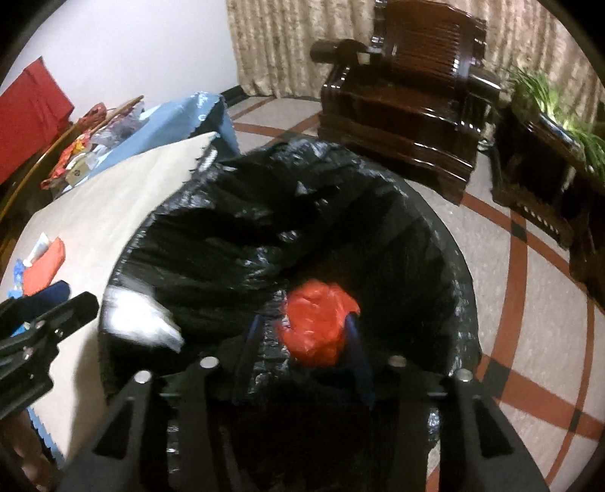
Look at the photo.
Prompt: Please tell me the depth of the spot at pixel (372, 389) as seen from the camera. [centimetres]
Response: 6.6

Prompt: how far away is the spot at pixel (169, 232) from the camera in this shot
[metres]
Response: 0.239

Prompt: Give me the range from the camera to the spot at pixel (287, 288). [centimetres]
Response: 32.6

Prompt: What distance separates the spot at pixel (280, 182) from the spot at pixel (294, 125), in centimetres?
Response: 146.0

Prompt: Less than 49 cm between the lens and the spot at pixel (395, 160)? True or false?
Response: false

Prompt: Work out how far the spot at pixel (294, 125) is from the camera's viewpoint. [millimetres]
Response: 1441

